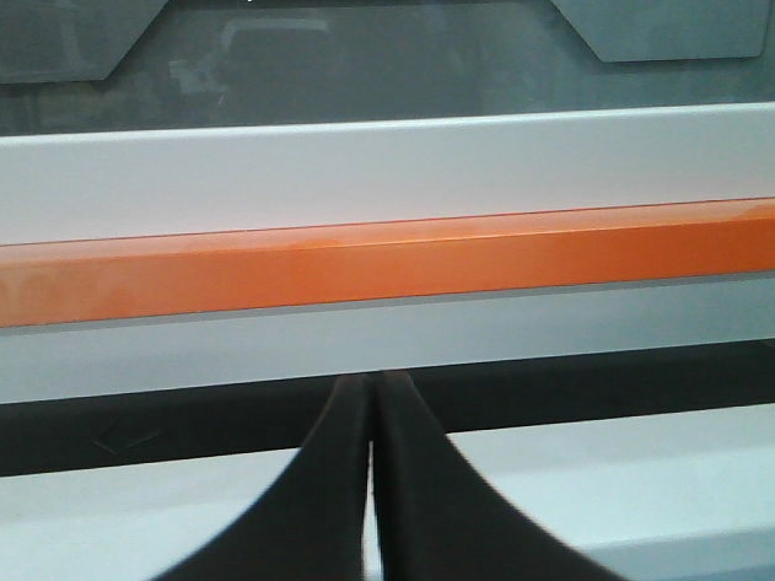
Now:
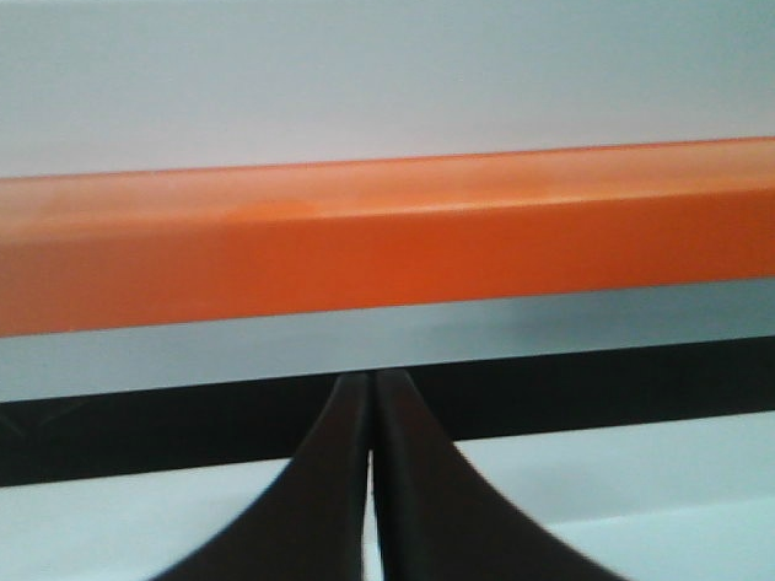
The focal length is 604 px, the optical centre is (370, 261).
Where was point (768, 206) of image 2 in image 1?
[626, 233]
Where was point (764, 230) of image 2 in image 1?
[628, 248]
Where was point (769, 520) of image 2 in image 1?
[686, 481]
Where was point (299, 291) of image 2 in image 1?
[333, 289]
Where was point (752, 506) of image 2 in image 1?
[672, 472]
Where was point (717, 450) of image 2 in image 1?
[647, 439]
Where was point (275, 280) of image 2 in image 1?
[319, 281]
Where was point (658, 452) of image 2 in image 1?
[601, 440]
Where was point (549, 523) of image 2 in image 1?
[517, 483]
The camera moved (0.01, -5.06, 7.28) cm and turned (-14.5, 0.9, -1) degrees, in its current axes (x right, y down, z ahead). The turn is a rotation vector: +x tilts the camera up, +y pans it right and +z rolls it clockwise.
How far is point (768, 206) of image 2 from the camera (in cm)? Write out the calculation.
In image 1: (626, 233)
Lens distortion: small
Without the rotation = (626, 233) rotated by (14.5, -0.9, 1) degrees = (628, 80)
Shift in x = 628 - 768 = -140 px
Pixels from centre = 628 - 370 = 258 px
Depth = (focal length * move right - pixels from centre * move ahead) / shift = (604 * 0.01 - 258 * 7.28) / (-140) = (6.04 - 1878.24) / (-140) = -1872.2 / (-140) = 13.4 cm
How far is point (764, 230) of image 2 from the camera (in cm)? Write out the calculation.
In image 1: (628, 248)
Lens distortion: small
Without the rotation = (628, 248) rotated by (14.5, -0.9, 1) degrees = (628, 96)
Shift in x = 628 - 764 = -136 px
Pixels from centre = 628 - 370 = 258 px
Depth = (focal length * move right - pixels from centre * move ahead) / shift = (604 * 0.01 - 258 * 7.28) / (-136) = (6.04 - 1878.24) / (-136) = -1872.2 / (-136) = 13.8 cm
